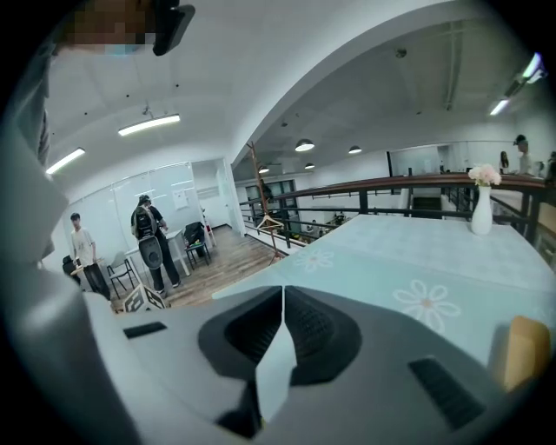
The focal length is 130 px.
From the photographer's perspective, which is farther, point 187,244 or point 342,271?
point 187,244

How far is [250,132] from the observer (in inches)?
80.59

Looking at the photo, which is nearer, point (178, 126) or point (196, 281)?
point (196, 281)

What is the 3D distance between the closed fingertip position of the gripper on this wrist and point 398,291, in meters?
0.326

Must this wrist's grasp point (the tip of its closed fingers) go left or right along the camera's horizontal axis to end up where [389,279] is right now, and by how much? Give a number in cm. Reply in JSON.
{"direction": "right", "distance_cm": 28.9}

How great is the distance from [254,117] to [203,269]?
2.801 metres

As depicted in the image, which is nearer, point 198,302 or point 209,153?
point 198,302

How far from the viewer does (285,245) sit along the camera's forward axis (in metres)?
2.309

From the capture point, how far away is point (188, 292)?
5.035 ft

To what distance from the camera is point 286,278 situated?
399 millimetres

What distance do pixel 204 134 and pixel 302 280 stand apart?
402.2 cm

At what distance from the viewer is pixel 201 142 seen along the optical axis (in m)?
2.801

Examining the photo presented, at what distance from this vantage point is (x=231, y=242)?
3464 mm

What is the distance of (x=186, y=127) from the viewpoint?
8.052 feet

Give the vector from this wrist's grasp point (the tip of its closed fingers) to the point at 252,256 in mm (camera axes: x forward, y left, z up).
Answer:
(2273, 561, -611)

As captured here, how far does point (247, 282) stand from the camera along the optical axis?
41.7cm

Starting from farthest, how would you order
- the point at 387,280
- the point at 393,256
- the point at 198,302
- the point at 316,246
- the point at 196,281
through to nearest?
the point at 196,281 → the point at 198,302 → the point at 316,246 → the point at 393,256 → the point at 387,280

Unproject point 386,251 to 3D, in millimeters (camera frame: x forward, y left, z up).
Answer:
(394, -368, -108)

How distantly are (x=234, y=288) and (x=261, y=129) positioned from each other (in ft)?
7.554

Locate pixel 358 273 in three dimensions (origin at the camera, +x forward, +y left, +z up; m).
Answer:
(0.339, -0.220, -0.151)

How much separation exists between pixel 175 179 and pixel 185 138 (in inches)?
42.13

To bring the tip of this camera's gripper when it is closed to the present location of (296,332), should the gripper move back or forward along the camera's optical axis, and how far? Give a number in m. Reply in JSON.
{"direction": "back", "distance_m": 0.031}

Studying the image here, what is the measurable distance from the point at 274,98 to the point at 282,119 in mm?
2471

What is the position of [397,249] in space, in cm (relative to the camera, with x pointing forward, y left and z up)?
(37.9, -41.1, -10.2)

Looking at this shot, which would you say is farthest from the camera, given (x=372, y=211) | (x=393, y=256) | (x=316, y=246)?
(x=372, y=211)

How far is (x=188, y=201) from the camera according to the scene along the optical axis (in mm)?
2860

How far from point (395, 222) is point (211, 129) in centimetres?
416.2
